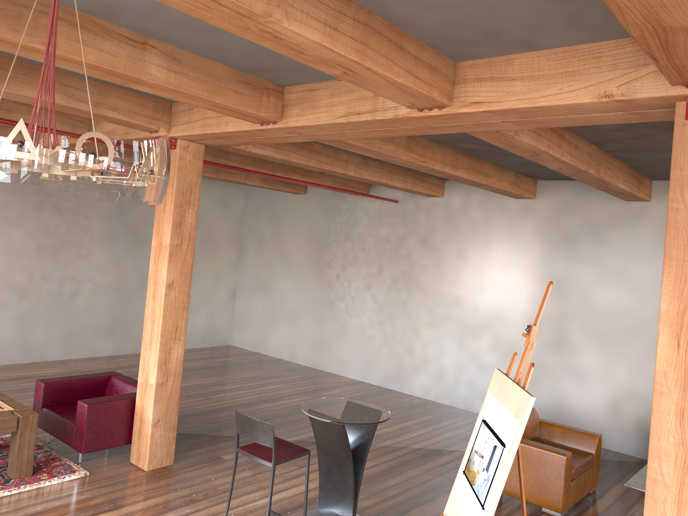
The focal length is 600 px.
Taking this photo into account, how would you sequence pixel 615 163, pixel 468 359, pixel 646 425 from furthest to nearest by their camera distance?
pixel 468 359 → pixel 646 425 → pixel 615 163

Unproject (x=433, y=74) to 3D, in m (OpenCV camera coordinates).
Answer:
(0.51, -0.89, 3.39)

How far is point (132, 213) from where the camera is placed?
10.3 meters

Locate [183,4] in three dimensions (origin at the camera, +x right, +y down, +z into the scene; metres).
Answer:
(-0.63, -0.89, 2.36)

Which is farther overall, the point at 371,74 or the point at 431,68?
the point at 431,68

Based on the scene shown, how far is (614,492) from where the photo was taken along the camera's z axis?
603cm

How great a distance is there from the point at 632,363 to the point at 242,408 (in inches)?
195

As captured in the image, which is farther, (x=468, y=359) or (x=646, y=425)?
(x=468, y=359)

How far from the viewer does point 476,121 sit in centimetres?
372

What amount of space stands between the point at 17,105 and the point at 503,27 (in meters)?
2.29

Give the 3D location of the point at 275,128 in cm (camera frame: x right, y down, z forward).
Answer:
(-53, -78, 459)

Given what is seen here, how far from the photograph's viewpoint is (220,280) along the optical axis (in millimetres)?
11879

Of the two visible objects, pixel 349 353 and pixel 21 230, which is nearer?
pixel 21 230

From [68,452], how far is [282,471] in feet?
6.81

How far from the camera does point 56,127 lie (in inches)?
61.9

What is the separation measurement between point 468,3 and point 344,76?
0.75m

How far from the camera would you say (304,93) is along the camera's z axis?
172 inches

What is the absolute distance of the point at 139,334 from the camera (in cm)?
1055

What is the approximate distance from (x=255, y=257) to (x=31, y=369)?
4.50 meters

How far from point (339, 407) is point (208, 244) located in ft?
24.1

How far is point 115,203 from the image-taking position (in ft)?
33.0

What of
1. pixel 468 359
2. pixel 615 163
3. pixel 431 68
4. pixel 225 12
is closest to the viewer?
pixel 225 12

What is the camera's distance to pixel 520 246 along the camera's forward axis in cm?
839
